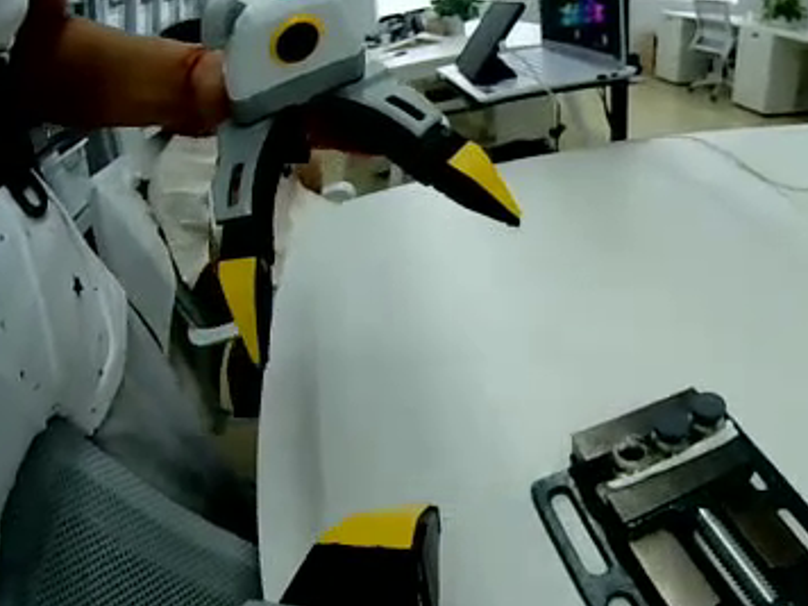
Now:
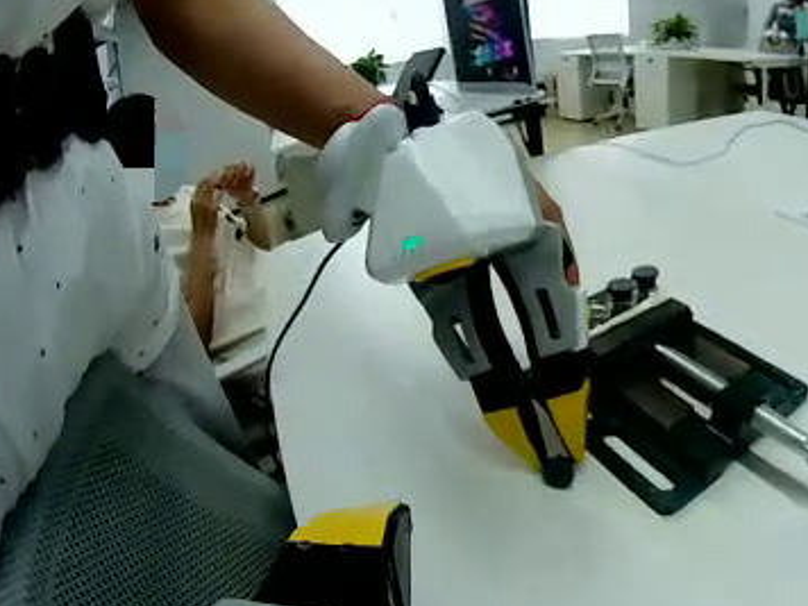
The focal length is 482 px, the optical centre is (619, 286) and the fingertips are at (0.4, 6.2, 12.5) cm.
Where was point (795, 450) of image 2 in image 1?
out of view
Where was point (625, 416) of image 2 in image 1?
[641, 587]
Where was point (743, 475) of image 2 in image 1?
out of view
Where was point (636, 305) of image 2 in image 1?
[687, 448]
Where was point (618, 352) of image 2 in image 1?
[648, 518]
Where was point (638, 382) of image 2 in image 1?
[665, 554]
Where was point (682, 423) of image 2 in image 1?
out of view
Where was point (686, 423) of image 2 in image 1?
out of view
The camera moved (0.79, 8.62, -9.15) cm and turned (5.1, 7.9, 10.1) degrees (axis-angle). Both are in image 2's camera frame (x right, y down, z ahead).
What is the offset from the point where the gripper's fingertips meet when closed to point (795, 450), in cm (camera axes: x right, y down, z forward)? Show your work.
In image 1: out of view, so can't triangulate
Estimated depth ~ 23.2 cm
Right of the camera ~ 9.3 cm
Down from the camera ~ 8.6 cm
Offset = (right, down, depth) - fingertips = (9.3, 8.6, 23.2) - (0.4, 6.2, 12.5) = (8.9, 2.4, 10.7) cm
Would closing now pinch that exact spot? no
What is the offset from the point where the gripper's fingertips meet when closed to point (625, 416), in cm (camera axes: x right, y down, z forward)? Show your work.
In image 1: (641, 587)
Lens distortion: too large to triangulate
Estimated depth ~ 28.5 cm
Right of the camera ~ 0.4 cm
Down from the camera ~ 7.9 cm
Offset = (right, down, depth) - fingertips = (0.4, 7.9, 28.5) - (0.4, 6.2, 12.5) = (0.0, 1.7, 16.0) cm
Would closing now pinch that exact spot? no
